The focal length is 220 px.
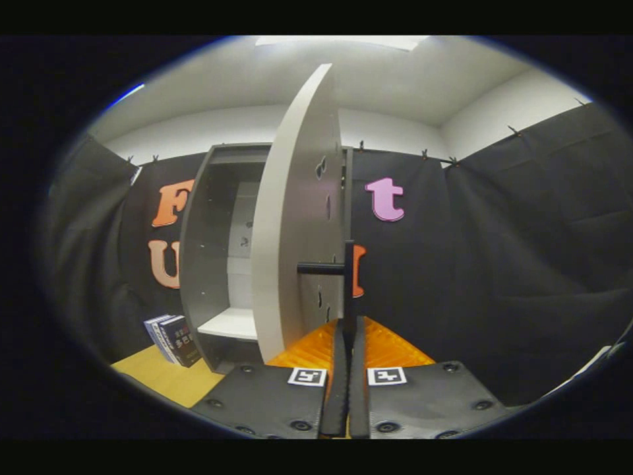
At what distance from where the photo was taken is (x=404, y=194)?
113.3 centimetres

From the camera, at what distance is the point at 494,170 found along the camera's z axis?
87.1cm

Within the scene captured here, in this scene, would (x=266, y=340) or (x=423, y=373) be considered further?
(x=266, y=340)

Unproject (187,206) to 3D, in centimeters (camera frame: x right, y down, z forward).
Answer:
(-33.3, -9.2, 47.5)

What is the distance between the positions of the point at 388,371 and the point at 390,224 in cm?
109.5

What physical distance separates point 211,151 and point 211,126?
1790 millimetres

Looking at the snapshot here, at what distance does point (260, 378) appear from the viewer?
0.213 ft

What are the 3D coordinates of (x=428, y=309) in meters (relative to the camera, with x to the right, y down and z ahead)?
(0.604, 0.456, 1.013)

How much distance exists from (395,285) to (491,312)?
1.927 ft

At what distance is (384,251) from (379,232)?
0.116 metres

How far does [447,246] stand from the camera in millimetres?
1081

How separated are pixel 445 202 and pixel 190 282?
1336 millimetres

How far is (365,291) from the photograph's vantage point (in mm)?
1005

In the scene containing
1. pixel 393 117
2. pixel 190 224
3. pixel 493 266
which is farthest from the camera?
pixel 393 117

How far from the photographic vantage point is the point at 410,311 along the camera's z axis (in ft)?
3.319

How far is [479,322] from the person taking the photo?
853 millimetres

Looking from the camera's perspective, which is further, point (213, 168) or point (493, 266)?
point (493, 266)

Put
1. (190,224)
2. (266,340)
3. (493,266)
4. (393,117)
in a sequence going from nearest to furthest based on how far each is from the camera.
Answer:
(266,340) → (190,224) → (493,266) → (393,117)

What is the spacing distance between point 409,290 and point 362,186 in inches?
27.22

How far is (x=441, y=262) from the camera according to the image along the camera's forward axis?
41.87 inches

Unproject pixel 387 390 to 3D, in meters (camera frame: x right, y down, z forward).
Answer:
(0.021, 0.059, 0.052)

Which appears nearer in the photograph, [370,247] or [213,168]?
[213,168]

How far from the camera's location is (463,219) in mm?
1073
